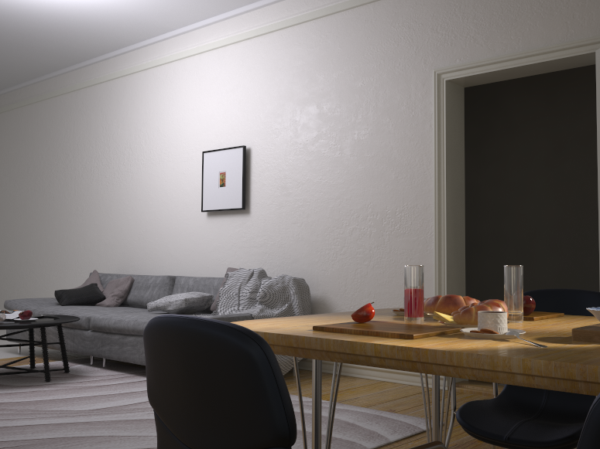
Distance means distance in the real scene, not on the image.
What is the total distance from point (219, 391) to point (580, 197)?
719 centimetres

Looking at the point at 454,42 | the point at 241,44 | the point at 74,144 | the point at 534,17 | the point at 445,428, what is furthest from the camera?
the point at 74,144

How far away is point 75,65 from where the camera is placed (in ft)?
27.0

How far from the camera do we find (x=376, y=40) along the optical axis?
5.27 m

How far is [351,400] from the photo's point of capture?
438 centimetres

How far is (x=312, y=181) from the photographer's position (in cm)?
566

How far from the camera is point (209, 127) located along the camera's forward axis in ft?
21.6

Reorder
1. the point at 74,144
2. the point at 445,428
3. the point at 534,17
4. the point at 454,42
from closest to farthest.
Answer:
the point at 445,428 → the point at 534,17 → the point at 454,42 → the point at 74,144

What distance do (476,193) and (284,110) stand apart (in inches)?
134

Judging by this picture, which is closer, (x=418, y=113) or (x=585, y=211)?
(x=418, y=113)

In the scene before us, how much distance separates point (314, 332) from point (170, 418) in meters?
0.37

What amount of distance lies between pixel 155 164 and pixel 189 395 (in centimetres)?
622

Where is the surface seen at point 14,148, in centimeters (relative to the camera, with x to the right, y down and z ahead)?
(-381, -101, 932)

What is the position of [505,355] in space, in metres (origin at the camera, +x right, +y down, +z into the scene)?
(0.33, 0.21, 1.09)

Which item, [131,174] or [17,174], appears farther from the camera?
[17,174]

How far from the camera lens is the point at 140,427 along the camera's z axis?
3647 millimetres

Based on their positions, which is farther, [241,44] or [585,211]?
[585,211]

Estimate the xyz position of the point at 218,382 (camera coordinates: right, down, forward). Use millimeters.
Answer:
(-125, 244, 1069)

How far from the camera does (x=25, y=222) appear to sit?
29.6ft

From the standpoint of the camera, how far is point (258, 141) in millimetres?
6112

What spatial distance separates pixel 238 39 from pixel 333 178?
1.77m

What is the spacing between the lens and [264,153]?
606 centimetres

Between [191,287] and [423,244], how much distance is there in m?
2.25
